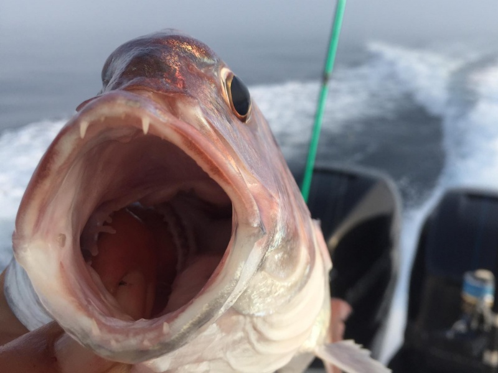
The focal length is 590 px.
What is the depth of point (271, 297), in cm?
64.5
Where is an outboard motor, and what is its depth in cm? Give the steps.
Position in the image: (360, 244)
Endpoints: (348, 168), (376, 356)
Size in pixels = √((376 − 348)² + (356 − 168)²) = 190 px
Real size ≈ 55.0 cm
Distance = focal length × real size / size in pixels = 590 × 55.0 / 190 = 170.8 cm
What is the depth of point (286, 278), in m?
0.656
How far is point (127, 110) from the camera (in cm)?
47.3
